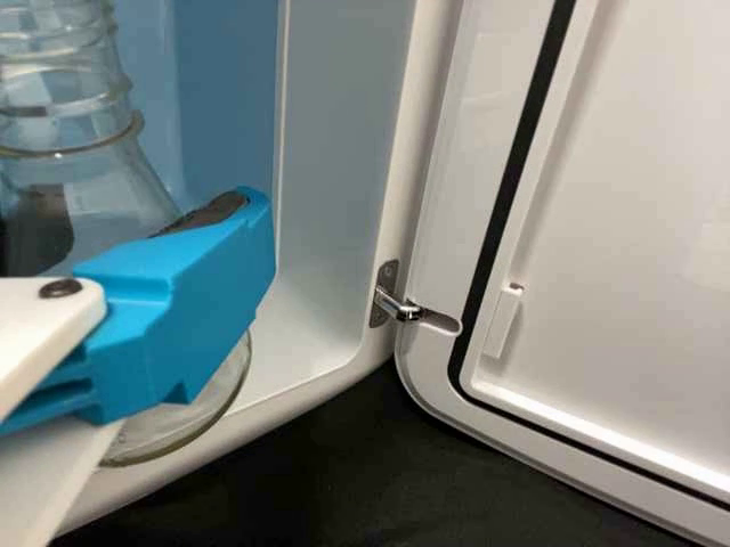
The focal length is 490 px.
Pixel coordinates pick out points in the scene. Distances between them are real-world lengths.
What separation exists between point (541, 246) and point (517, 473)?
0.11 meters

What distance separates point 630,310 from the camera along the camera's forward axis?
0.599 feet

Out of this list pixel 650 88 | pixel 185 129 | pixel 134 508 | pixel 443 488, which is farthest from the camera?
pixel 185 129

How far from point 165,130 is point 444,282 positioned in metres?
0.23

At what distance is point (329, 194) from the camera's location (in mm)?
226

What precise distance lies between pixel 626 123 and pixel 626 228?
0.116ft

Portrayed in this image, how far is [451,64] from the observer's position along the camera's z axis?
0.573 ft

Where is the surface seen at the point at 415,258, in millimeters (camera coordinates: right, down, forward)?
(23, -7, 211)

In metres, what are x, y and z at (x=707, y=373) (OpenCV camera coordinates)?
(0.124, 0.035, 0.179)

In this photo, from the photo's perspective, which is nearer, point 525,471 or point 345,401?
point 525,471

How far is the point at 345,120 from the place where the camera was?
20.6 cm

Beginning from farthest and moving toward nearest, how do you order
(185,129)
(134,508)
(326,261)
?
(185,129) → (326,261) → (134,508)

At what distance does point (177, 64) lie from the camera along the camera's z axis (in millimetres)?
321

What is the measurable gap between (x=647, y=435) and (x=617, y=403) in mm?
17

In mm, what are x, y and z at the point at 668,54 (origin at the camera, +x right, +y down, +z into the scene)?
(91, -65, 149)

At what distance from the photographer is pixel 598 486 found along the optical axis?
0.21 metres

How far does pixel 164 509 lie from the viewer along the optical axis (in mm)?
191

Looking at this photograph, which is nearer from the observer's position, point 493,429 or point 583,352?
point 583,352

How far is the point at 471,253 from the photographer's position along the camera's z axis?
0.20 metres

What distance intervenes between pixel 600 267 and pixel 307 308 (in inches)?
5.43

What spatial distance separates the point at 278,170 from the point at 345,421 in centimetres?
12.8

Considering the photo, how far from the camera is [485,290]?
0.20m

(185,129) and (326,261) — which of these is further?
(185,129)
